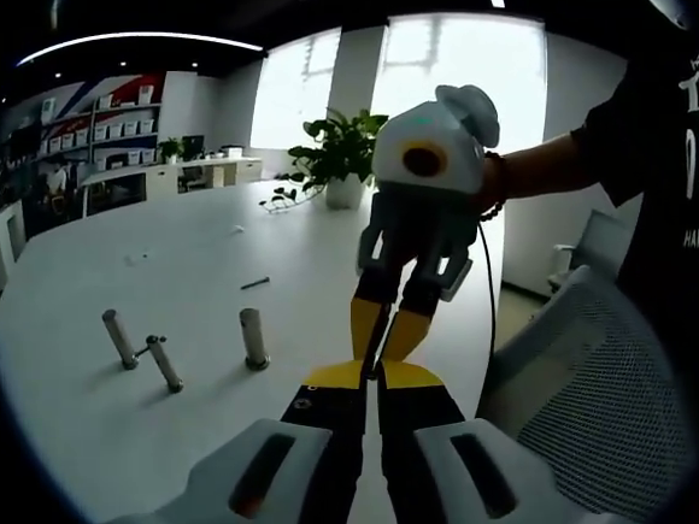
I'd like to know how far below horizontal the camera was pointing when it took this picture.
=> About 25°
